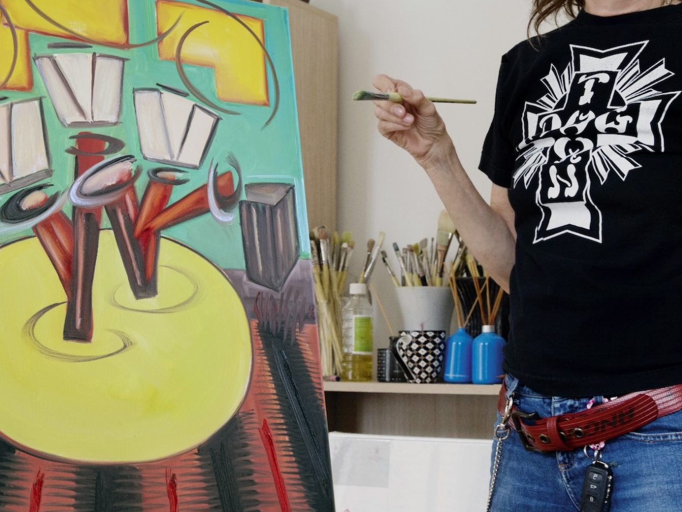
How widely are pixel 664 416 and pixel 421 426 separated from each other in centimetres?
131

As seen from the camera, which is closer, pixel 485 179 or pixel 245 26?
pixel 245 26

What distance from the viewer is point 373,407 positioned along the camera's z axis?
2.44m

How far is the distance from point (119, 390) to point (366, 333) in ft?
3.29

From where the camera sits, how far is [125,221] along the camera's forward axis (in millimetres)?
1407

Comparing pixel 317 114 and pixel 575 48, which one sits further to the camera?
pixel 317 114

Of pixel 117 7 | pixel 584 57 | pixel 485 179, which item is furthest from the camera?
pixel 485 179

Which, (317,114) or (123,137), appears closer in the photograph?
(123,137)

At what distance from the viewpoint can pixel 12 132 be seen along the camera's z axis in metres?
1.37

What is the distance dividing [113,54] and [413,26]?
1.17 m

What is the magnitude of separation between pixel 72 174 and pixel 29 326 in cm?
21

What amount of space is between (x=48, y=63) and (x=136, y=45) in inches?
5.0

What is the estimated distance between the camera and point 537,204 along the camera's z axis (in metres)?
1.24

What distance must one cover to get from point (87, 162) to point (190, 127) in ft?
0.50

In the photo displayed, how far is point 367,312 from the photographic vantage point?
2308 millimetres

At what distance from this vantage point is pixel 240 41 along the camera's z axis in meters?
1.56

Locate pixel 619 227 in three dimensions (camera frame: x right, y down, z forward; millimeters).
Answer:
(302, -31, 1163)

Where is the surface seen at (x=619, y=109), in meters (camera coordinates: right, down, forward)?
(0.31, -0.17, 1.21)

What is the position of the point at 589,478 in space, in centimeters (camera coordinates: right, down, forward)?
(26, 23, 113)

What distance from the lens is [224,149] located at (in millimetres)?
1497

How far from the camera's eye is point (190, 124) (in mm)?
1483

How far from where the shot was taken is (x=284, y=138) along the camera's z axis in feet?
5.07

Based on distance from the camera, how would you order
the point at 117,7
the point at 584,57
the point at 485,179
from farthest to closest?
the point at 485,179 → the point at 117,7 → the point at 584,57
